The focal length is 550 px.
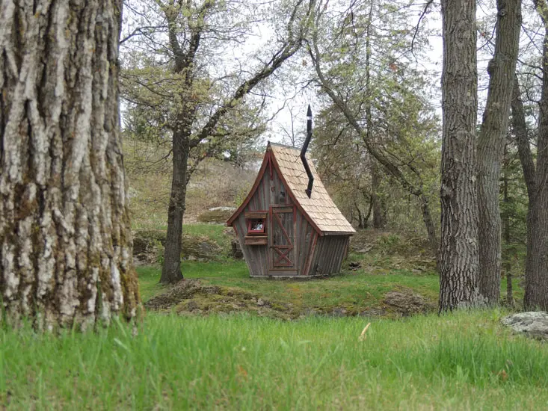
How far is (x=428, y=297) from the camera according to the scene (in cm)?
1706

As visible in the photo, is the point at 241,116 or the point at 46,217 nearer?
the point at 46,217

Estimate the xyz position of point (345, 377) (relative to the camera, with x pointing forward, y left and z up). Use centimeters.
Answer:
(294, -38, -91)

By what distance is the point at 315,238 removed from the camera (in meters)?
21.2

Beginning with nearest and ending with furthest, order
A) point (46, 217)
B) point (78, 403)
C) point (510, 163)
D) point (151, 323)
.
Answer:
point (78, 403), point (46, 217), point (151, 323), point (510, 163)

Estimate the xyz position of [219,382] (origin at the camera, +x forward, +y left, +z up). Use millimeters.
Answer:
(2549, 251, -818)

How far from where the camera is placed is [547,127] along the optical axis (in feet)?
40.5

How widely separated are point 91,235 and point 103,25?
1.27m

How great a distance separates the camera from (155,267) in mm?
26062

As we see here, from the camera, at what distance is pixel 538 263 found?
12.2 meters

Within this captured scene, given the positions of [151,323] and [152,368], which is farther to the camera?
[151,323]

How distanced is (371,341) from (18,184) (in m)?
3.10

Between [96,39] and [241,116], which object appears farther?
[241,116]

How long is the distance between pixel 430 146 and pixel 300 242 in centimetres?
609

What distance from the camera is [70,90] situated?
314 cm

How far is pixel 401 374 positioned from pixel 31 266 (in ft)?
7.34

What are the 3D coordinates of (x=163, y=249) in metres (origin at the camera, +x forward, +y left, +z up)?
(24.50, 4.90, -1.94)

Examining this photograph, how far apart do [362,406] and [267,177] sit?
64.5ft

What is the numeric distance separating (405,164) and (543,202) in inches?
250

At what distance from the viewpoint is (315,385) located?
2723 mm

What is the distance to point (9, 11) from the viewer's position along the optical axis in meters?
3.07

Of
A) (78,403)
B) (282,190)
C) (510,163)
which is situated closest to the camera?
(78,403)

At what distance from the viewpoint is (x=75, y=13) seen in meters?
3.21
